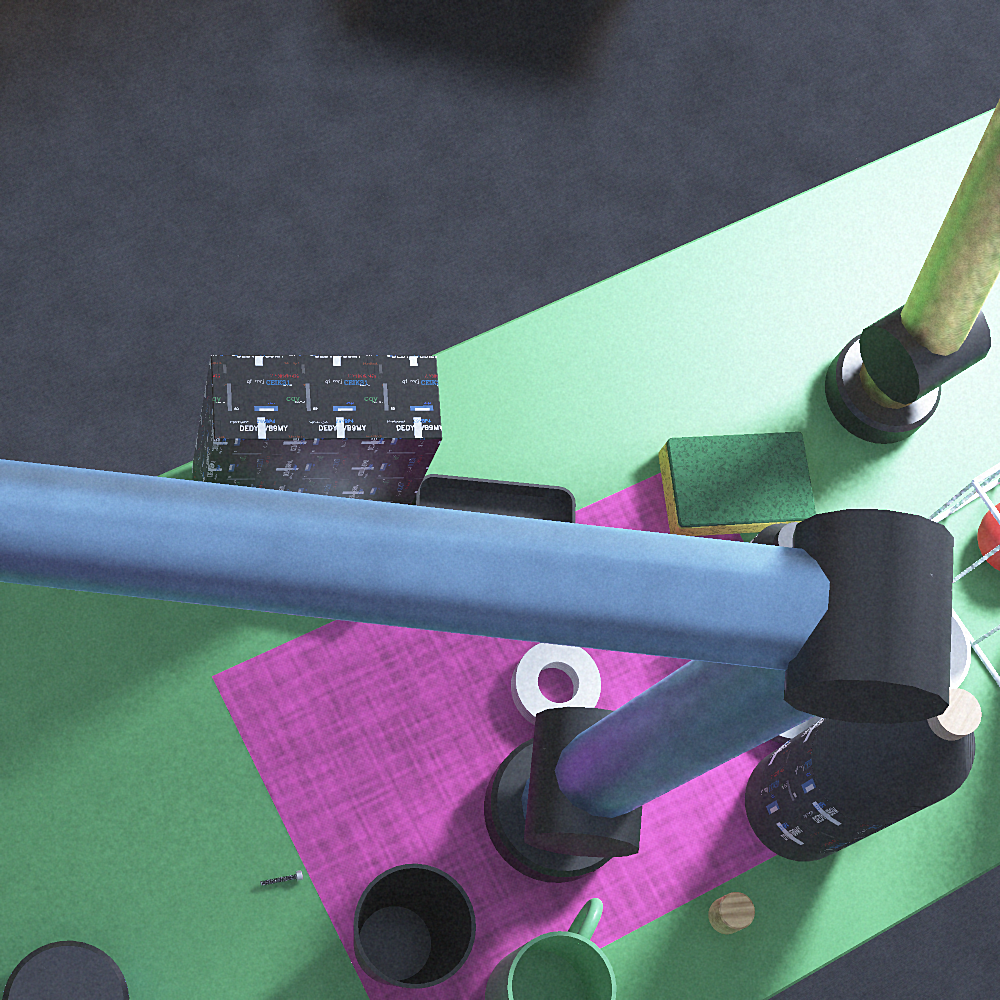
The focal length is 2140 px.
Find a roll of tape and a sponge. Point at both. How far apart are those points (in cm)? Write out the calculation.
Roll of tape: at (562, 661), depth ≈ 161.1 cm
Sponge: at (735, 482), depth ≈ 167.2 cm
Offset in the image plane ≈ 19.3 cm
Depth offset = 167.2 − 161.1 = 6.1 cm
Distance = √(offset in the image plane² + depth offset²) = √(19.3² + 6.1²) = 20.2 cm
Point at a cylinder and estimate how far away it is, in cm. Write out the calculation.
Position in the image: (731, 913)
Edges: (710, 923), (752, 902)
Size in the image = √((752 − 710)² + (923 − 902)²) = 47 px
True size ≈ 3.5 cm
Distance = focal length × true size ÷ size in the image = 2140 × 3.5 ÷ 47 = 159.4 cm
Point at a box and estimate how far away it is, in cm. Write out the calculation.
Position in the image: (320, 424)
Edges: (202, 406), (441, 432)
Size in the image = √((441 − 202)² + (432 − 406)²) = 240 px
True size ≈ 16.4 cm
Distance = focal length × true size ÷ size in the image = 2140 × 16.4 ÷ 240 = 146.2 cm
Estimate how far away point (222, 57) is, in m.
2.745
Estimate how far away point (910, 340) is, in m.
1.615
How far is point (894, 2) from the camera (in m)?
2.972
